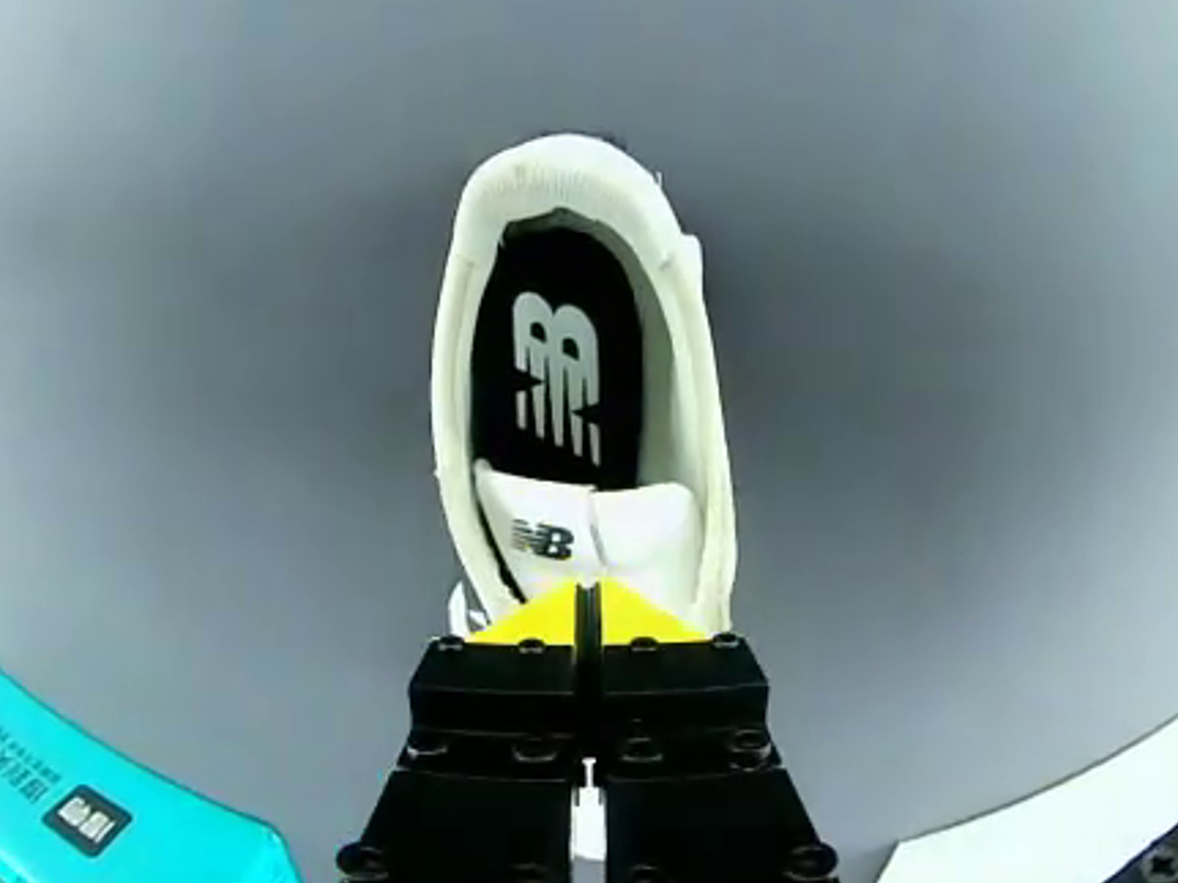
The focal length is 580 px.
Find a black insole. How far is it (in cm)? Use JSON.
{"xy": [556, 389], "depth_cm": 19.3}
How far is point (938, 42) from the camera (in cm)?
22.5
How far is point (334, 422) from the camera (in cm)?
23.4
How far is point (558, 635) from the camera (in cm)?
8.8
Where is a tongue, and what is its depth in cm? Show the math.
Position in the image: (556, 531)
Opposite edges: (491, 528), (698, 551)
Size in the image = √((698 − 491)² + (551 − 528)²) = 208 px
Actual size ≈ 5.1 cm
Depth = focal length × actual size / size in the image = 580 × 5.1 / 208 = 14.2 cm
